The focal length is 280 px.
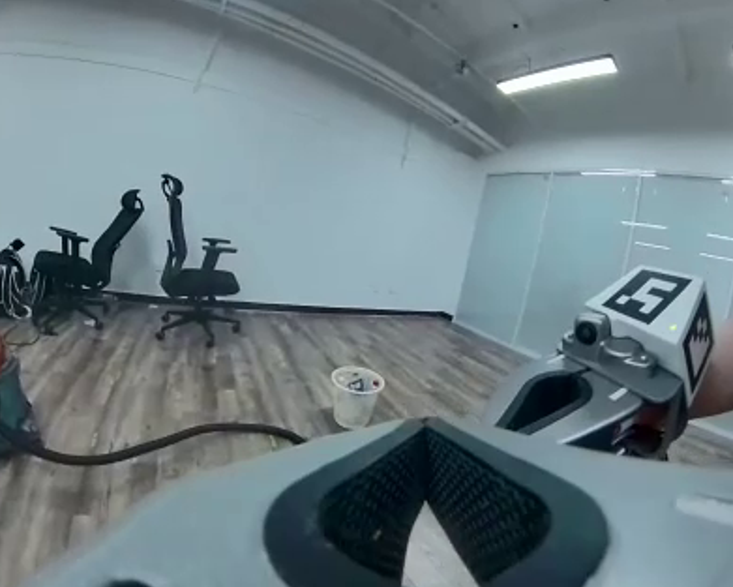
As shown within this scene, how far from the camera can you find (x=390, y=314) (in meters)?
3.860

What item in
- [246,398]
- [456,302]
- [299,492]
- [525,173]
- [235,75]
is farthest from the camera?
[456,302]

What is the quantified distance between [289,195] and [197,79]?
1.501m

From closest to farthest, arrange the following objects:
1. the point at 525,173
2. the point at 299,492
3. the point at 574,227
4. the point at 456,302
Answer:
the point at 299,492, the point at 574,227, the point at 525,173, the point at 456,302

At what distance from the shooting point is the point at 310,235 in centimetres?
313.4

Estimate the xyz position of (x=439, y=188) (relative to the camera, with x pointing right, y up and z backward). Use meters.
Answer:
(0.997, 1.480, -3.718)

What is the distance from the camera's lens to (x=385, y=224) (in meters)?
3.496

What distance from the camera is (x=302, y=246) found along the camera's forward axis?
3.127 meters

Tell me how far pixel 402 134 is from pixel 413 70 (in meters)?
0.809

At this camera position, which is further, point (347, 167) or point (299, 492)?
point (347, 167)

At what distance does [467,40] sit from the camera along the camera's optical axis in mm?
2581

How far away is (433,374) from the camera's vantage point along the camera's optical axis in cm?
226.8

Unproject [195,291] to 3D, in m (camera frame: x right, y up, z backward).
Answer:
(-1.300, 0.007, -2.061)

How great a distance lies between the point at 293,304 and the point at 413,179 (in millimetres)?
2185

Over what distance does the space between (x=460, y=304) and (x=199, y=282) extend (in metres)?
3.450

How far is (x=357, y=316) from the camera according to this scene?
3641mm

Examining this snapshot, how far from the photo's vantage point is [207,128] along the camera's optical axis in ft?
7.816

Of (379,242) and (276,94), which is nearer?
(276,94)

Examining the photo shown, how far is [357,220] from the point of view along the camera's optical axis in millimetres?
3328

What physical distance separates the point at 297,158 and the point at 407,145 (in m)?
1.448

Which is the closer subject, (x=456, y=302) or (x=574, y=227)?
(x=574, y=227)

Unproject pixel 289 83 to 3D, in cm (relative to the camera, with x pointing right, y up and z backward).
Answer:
(-88.6, 219.0, -258.4)

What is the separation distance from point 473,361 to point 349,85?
3.377 metres
